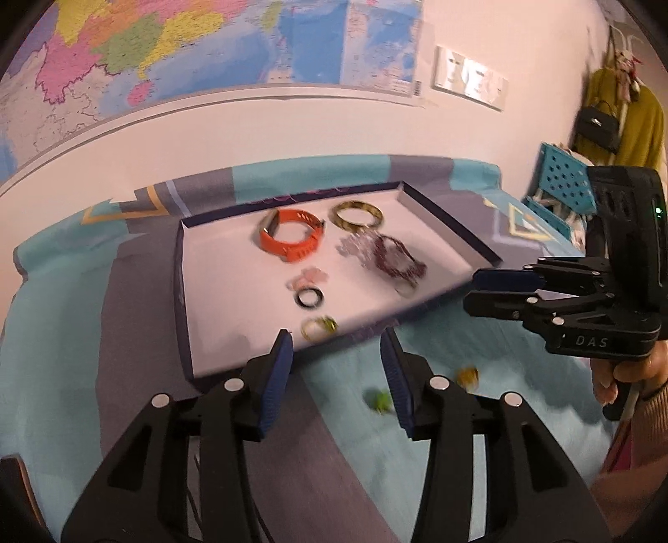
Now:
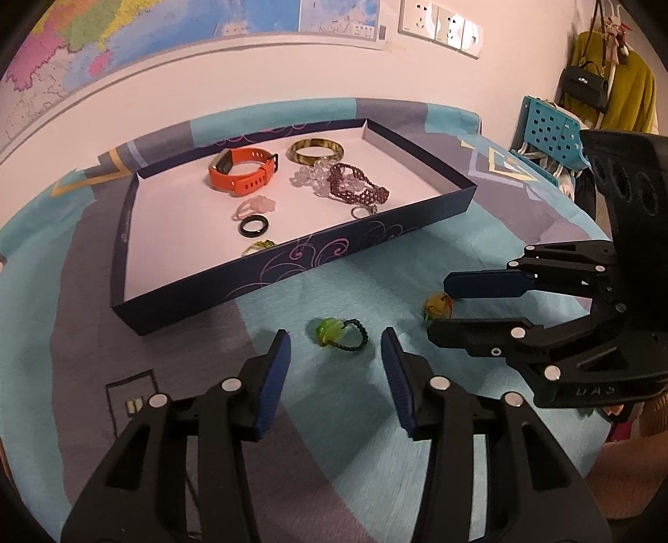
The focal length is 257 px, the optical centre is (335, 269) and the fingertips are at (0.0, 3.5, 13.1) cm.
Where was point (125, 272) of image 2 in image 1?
[188, 338]
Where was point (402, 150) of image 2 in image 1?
[434, 218]
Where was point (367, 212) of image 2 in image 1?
[409, 288]
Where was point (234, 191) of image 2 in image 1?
[286, 257]
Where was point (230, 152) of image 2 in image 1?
[278, 212]
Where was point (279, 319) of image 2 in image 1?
[340, 388]
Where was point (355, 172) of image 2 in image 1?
[397, 245]
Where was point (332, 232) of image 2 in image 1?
[384, 313]
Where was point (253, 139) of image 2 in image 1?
[298, 199]
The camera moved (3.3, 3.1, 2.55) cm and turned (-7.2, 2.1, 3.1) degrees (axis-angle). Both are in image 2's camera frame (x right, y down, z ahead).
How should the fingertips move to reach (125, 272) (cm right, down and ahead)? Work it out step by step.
Match in image 1: (188, 338)
Lens distortion: too large to triangulate
Depth by eye ≈ 12.8 cm
Right of the camera ≈ -13.9 cm
Down from the camera ≈ 0.1 cm
Offset = (right, down, depth) - fingertips = (-13.9, 0.1, 12.8) - (0.0, 3.5, 13.1) = (-13.9, -3.4, -0.3) cm
Between the fingers? no
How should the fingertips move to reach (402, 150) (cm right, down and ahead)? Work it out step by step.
Match in image 1: (434, 218)
Lens distortion: too large to triangulate
Depth by eye ≈ 27.6 cm
Right of the camera ≈ 8.0 cm
Down from the camera ≈ -14.2 cm
Offset = (right, down, depth) - fingertips = (8.0, -14.2, 27.6) - (0.0, 3.5, 13.1) = (8.0, -17.7, 14.5) cm
Between the fingers? no
